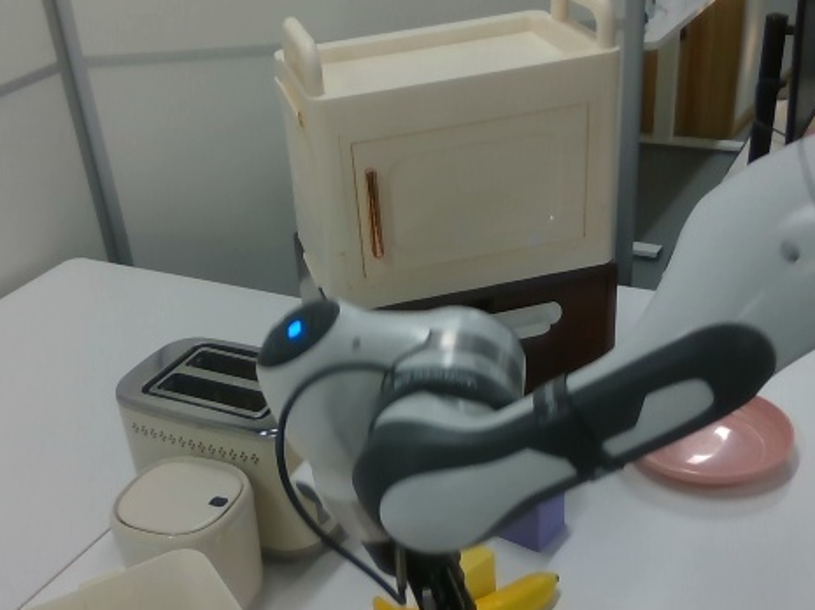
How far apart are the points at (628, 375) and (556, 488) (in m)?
0.084
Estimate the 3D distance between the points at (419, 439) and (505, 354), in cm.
10.7
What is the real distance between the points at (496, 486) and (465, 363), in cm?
9.5
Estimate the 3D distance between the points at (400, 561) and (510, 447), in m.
0.236
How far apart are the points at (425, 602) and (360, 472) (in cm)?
22.0
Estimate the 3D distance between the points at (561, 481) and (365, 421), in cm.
15.9
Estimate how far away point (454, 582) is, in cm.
85.6
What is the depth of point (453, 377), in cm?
67.2
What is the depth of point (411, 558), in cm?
81.4
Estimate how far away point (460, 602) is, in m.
0.861
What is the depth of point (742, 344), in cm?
56.6
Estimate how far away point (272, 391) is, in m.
0.720
